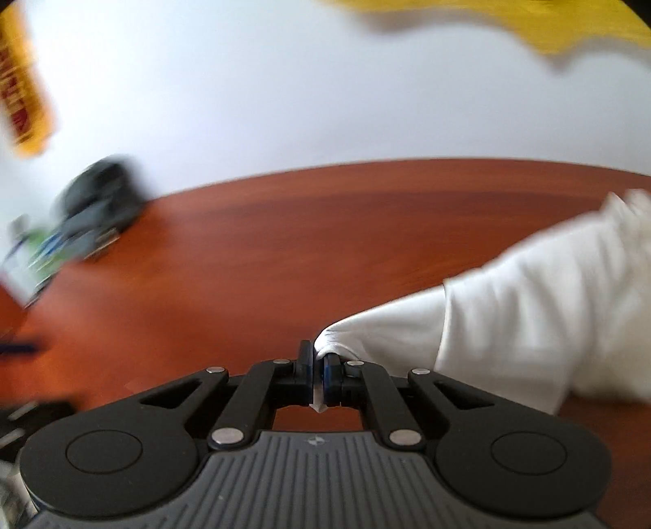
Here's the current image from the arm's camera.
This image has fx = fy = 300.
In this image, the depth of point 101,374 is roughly 14.4 inches.
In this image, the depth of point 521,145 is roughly 15.7 inches.
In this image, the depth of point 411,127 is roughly 18.5 inches.
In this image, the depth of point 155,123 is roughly 25.2 inches.
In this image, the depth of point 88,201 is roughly 26.9 inches.
